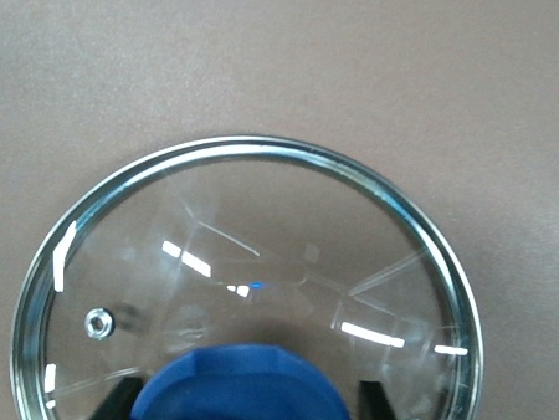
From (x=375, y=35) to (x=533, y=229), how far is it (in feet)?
0.299

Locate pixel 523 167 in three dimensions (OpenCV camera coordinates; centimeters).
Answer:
(8.9, -1.5, 17.5)

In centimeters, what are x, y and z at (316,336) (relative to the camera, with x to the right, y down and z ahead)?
(1.4, 4.7, 17.8)

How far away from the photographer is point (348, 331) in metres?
0.179

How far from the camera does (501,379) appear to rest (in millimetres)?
182

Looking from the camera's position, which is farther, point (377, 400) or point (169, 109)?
point (169, 109)

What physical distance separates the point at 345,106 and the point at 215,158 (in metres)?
0.049

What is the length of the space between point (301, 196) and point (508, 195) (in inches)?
2.99

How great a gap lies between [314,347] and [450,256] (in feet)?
0.198

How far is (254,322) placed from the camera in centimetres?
17.8

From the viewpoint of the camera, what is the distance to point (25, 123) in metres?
0.170

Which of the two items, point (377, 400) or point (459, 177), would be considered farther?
point (459, 177)

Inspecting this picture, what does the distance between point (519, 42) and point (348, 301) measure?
11.0 centimetres

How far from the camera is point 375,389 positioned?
0.146 metres

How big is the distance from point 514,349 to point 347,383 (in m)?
0.066

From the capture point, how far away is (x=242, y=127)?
0.172m

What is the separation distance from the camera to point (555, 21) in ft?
0.559

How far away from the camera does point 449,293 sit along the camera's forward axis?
17.7 cm

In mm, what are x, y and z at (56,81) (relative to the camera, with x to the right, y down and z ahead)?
(-77, -44, 169)

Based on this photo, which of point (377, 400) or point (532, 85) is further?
point (532, 85)

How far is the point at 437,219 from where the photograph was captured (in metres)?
0.176
